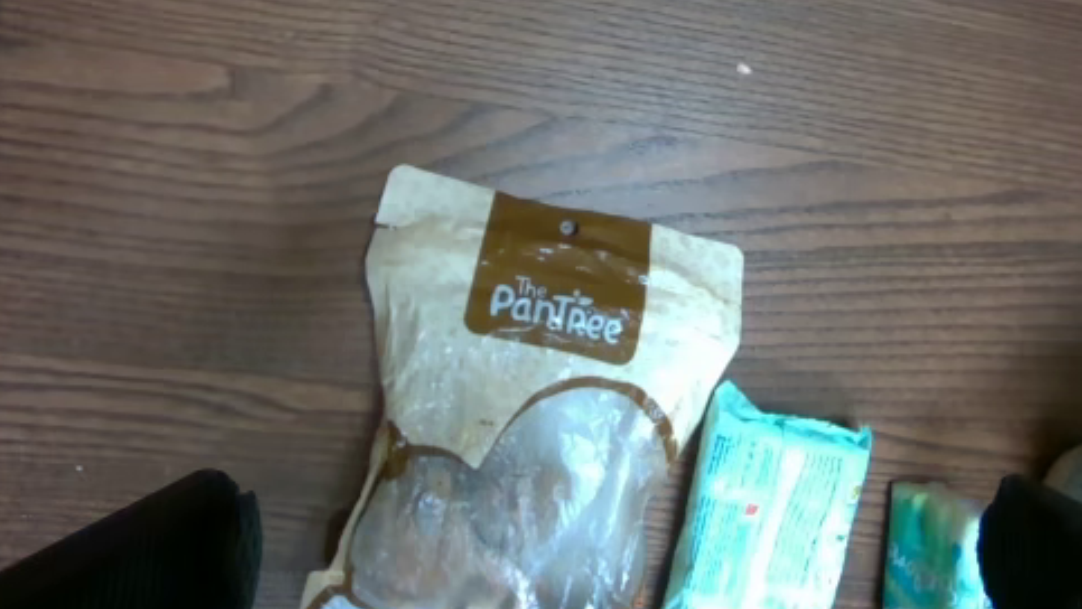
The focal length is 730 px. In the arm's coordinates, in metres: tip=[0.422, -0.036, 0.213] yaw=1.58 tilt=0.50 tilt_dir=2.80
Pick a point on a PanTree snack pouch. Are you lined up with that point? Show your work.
PanTree snack pouch: pixel (561, 312)
Where the gripper would land: (503, 351)
Error right in the picture ≈ 0.023 m
Error up in the picture ≈ 0.015 m
Picture right, in the arm's axes = (cos(yaw), sin(yaw)) = (cos(1.58), sin(1.58)) = (-0.009, 1.000)
Picture up, in the arm's axes = (-sin(yaw), cos(yaw)) = (-1.000, -0.009)
Move = error right × picture right + error up × picture up = 0.023 × (-0.009, 1.000) + 0.015 × (-1.000, -0.009) = (-0.015, 0.023) m
New position = tip + move = (0.422, -0.036) + (-0.015, 0.023) = (0.407, -0.013) m
Length of the move = √((-0.015)² + 0.023²) = 0.027 m
Lined up (within 0.02 m)? 0.027 ≥ 0.02, so no
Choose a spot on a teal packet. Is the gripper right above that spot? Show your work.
Teal packet: pixel (780, 473)
Where the gripper would land: (503, 351)
Error right in the picture ≈ 0.117 m
Error up in the picture ≈ -0.053 m
Picture right, in the arm's axes = (cos(yaw), sin(yaw)) = (cos(1.58), sin(1.58)) = (-0.009, 1.000)
Picture up, in the arm's axes = (-sin(yaw), cos(yaw)) = (-1.000, -0.009)
Move = error right × picture right + error up × picture up = 0.117 × (-0.009, 1.000) + (-0.053) × (-1.000, -0.009) = (0.052, 0.117) m
New position = tip + move = (0.422, -0.036) + (0.052, 0.117) = (0.474, 0.081) m
Length of the move = √(0.052² + 0.117²) = 0.128 m
Lined up (within 0.02 m)? 0.128 ≥ 0.02, so no
